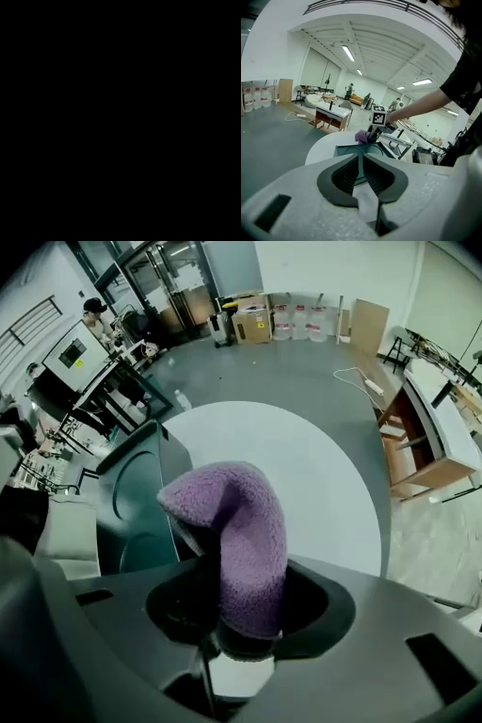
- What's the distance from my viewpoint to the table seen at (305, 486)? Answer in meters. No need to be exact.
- 0.17 m
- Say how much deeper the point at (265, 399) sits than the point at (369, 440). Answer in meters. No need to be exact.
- 0.38 m
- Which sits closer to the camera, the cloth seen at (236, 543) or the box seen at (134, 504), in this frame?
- the cloth
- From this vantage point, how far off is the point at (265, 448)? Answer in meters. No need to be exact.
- 0.20 m
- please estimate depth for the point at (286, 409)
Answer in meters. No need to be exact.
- 1.06 m
